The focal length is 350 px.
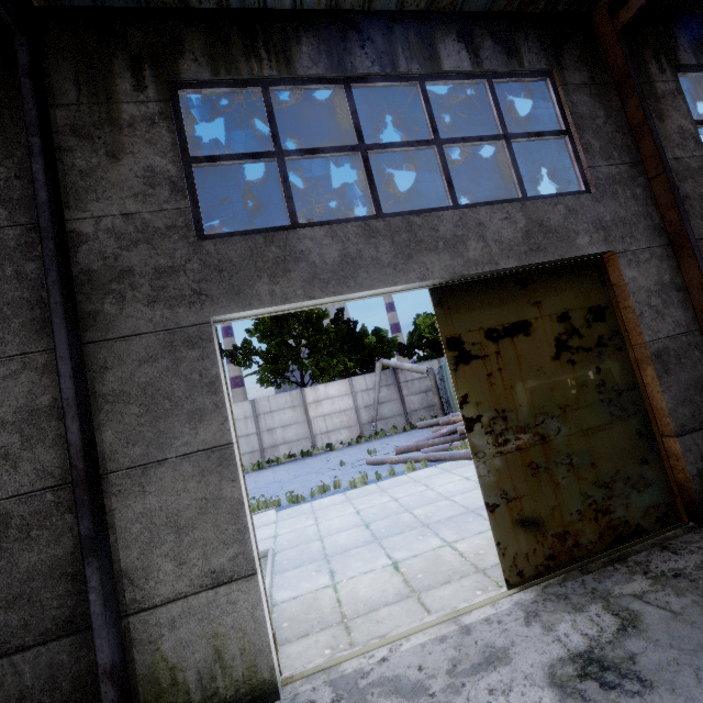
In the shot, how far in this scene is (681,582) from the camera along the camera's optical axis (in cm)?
376

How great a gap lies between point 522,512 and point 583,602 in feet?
3.27

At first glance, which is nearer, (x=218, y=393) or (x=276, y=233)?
(x=218, y=393)

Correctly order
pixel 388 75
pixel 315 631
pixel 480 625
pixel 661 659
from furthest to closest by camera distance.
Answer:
pixel 388 75, pixel 315 631, pixel 480 625, pixel 661 659

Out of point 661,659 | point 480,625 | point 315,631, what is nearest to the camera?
point 661,659

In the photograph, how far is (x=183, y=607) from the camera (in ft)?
11.2

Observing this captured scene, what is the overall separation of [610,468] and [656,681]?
8.11ft

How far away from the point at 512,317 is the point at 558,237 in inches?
52.3

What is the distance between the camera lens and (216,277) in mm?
3963

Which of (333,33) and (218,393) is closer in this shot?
(218,393)

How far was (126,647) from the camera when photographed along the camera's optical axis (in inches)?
129

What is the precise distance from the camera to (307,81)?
15.2 ft

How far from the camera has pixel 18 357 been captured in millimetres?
3479

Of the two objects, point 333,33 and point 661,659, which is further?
point 333,33

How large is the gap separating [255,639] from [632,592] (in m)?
3.99

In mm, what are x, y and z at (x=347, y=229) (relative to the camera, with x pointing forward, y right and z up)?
(4352, -48, 1516)

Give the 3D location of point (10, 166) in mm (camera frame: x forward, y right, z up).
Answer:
(3742, -3631, 1970)

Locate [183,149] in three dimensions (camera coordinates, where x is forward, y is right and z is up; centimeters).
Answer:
(419, -200, 240)

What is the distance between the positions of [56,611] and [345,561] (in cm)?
415

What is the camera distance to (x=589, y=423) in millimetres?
4801

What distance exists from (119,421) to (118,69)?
13.4 ft

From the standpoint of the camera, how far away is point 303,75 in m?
4.59

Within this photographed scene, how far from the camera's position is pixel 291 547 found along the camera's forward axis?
7.35m
